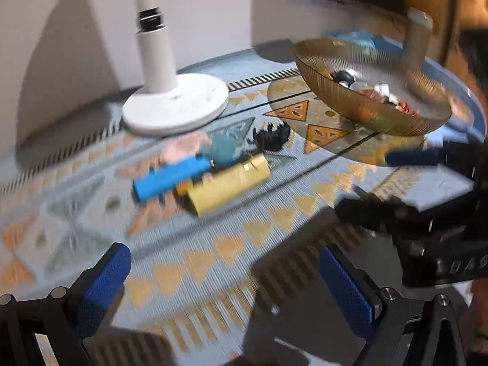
the pale yellow lighter, width 0.025m
How far from the camera would you say the pale yellow lighter is? 0.194m
